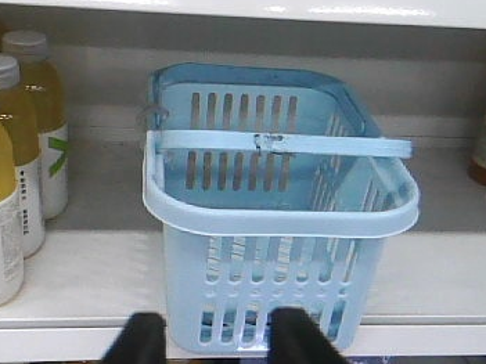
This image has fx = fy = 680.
Is the pointing axis of your fingers within 1.4 in of the light blue plastic basket handle located at (173,139)? (yes/no) no
Say the depth of the light blue plastic basket handle located at (173,139). I need it in inches. 18.0 in
